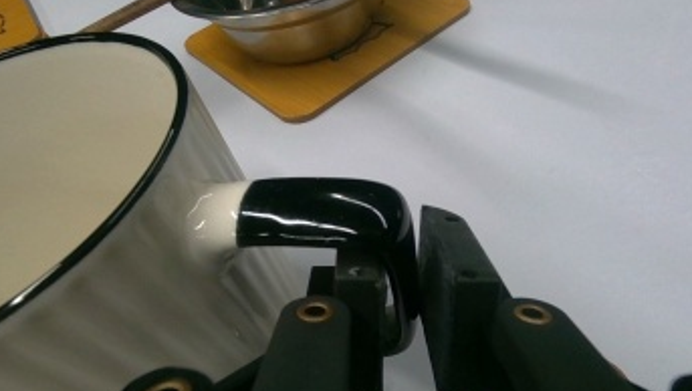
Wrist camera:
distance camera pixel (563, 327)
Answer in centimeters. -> Depth: 6.4 cm.
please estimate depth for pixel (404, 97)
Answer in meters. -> About 0.223 m.
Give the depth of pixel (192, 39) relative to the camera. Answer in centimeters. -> 30.1 cm.
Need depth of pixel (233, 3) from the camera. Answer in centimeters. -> The camera is 27.9 cm from pixel (233, 3).
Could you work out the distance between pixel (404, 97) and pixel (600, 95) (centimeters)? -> Approximately 9.0 cm.
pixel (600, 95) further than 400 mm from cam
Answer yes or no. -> no
